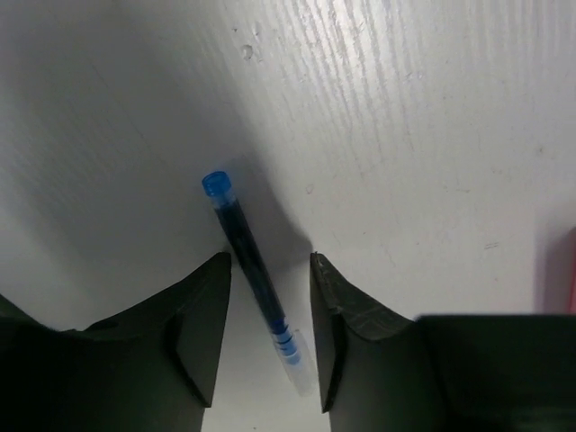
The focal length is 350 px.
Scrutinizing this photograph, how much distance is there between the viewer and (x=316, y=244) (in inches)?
6.00

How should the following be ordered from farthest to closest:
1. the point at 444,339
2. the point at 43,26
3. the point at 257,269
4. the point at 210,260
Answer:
1. the point at 257,269
2. the point at 210,260
3. the point at 43,26
4. the point at 444,339

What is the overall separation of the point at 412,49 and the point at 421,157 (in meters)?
0.041

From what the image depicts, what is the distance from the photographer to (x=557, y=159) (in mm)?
147

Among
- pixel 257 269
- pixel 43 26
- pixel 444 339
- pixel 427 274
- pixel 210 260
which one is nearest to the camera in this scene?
pixel 444 339

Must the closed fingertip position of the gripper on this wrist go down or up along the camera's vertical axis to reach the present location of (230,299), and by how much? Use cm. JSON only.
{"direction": "down", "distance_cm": 2.0}

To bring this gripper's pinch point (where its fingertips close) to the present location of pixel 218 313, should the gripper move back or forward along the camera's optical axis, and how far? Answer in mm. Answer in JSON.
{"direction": "back", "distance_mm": 25}

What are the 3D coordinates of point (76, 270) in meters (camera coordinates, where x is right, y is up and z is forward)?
(-0.083, -0.021, 0.142)

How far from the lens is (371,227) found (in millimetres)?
152

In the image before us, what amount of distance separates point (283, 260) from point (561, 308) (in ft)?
0.573

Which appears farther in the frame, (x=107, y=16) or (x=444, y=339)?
(x=107, y=16)

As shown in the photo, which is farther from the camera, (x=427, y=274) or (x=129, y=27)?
(x=427, y=274)

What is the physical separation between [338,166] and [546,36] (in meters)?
0.082

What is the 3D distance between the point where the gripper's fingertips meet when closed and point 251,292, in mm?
23

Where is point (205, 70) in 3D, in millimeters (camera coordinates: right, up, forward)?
(-23, 46, 109)

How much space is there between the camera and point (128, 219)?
133 millimetres

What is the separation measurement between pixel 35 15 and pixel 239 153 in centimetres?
6.8

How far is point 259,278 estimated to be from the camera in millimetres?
152

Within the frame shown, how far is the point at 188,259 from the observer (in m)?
0.147

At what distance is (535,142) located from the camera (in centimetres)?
14.1

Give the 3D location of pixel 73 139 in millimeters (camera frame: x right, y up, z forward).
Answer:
(-68, 26, 114)

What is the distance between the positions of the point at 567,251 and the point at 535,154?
6.9 cm

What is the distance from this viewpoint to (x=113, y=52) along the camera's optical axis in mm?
102

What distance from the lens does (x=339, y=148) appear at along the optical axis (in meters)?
0.130

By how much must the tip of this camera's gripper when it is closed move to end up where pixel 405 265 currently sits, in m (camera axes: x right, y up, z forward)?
(0.064, -0.005, 0.018)

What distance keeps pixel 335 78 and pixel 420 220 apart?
0.074 metres

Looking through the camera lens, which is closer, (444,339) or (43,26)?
(444,339)
